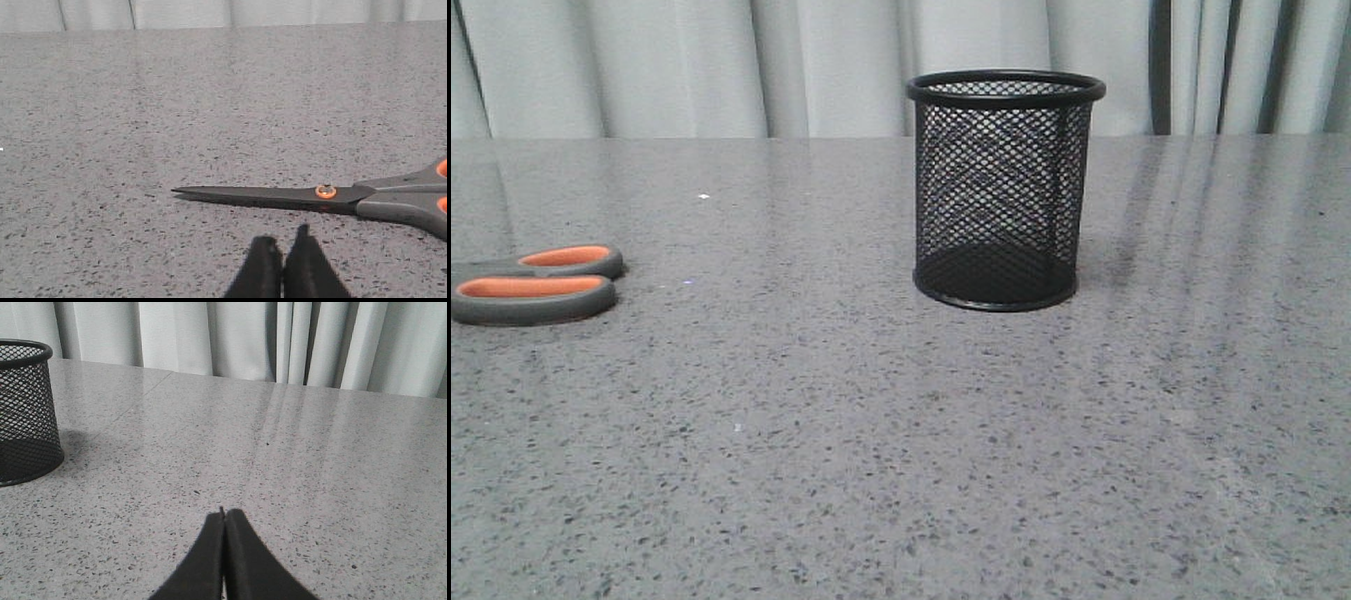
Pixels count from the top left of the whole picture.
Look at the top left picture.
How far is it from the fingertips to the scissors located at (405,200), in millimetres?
159mm from the fingertips.
